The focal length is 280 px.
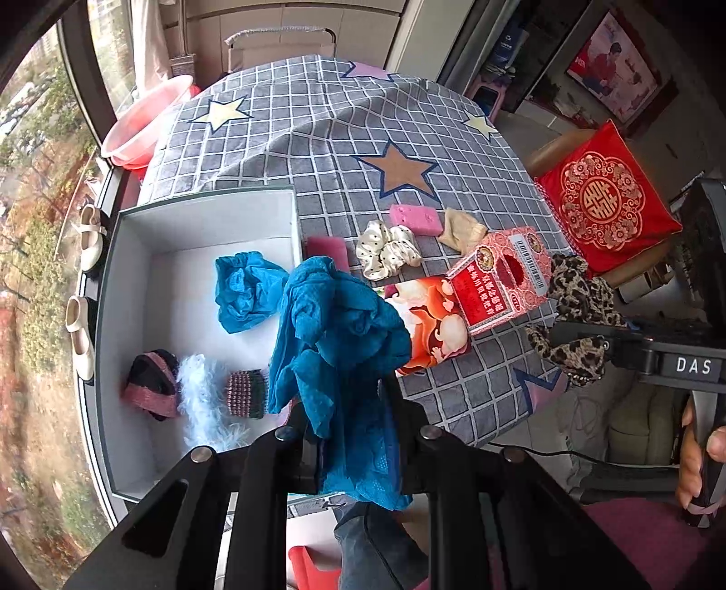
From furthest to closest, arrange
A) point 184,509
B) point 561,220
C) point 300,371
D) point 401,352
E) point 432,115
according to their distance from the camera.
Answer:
point 561,220 > point 432,115 > point 401,352 > point 300,371 > point 184,509

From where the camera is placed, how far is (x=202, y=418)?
0.703 ft

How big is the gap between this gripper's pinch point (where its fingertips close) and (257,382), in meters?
0.139

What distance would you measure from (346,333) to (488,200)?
0.478 metres

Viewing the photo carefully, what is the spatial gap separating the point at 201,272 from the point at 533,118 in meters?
2.874

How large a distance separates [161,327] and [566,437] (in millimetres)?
1436

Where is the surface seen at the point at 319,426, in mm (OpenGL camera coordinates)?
(-11, -36, -79)

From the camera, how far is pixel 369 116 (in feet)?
1.453

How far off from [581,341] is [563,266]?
5.7cm

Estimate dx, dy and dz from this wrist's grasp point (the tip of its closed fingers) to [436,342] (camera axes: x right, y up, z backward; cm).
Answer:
(7.9, 0.3, -13.3)

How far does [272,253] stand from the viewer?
32.5cm

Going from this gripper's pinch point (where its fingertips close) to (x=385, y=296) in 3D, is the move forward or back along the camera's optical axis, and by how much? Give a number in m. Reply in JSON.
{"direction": "forward", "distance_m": 0.138}

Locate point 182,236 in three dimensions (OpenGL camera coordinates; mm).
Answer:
(-207, 87, -279)

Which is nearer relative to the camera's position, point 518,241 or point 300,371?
point 300,371

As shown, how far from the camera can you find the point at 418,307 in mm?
270

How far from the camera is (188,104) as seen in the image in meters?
0.379

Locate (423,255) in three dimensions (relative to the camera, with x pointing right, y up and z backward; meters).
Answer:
(0.092, 0.075, -0.370)

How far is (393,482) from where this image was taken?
6.9 centimetres

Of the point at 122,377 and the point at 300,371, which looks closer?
the point at 300,371

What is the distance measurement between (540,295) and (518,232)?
6.3 cm

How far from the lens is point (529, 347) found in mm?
354

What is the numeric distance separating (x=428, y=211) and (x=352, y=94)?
0.323 metres

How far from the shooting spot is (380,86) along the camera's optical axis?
1.471 feet

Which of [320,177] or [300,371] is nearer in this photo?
[300,371]

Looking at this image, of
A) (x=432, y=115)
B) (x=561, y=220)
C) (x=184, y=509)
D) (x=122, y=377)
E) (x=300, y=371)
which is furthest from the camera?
(x=561, y=220)

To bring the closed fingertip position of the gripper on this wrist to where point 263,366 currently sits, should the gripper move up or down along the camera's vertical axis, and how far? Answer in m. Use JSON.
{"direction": "down", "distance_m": 0.025}

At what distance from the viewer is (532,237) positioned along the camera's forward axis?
0.228 meters
